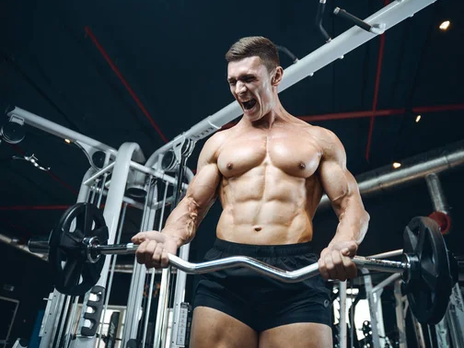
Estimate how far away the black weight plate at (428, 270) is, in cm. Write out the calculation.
Edges: (425, 216), (430, 324)
Real span ≈ 37.9 cm
Span in the image = sqrt((430 - 425)^2 + (324 - 216)^2) = 108 px
Focal length ≈ 350 px
Distance = focal length * real span / span in the image = 350 * 37.9 / 108 = 122.8 cm
